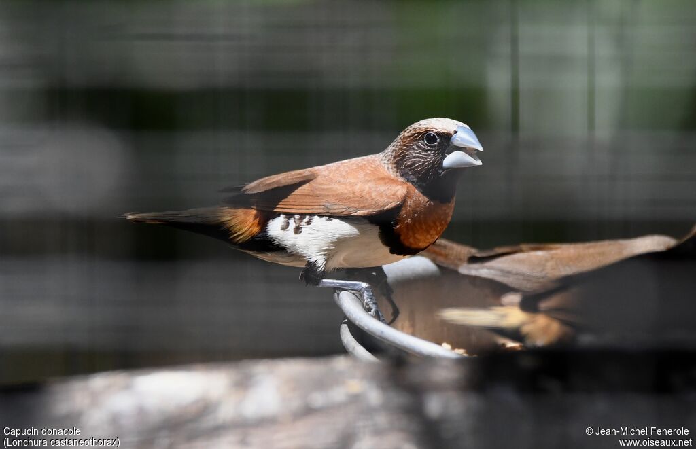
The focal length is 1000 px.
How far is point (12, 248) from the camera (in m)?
0.295
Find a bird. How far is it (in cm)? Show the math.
Pixel: (345, 204)
Endpoints: (125, 217), (479, 165)
Size in pixels = sqrt((479 - 125)**2 + (217 - 165)**2) = 358 px
Real size ~ 10.4 cm
Distance from the camera = focal length * real size / size in pixels = 1000 * 10.4 / 358 = 29.1 cm
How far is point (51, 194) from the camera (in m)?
0.288
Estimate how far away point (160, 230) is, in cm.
29.1
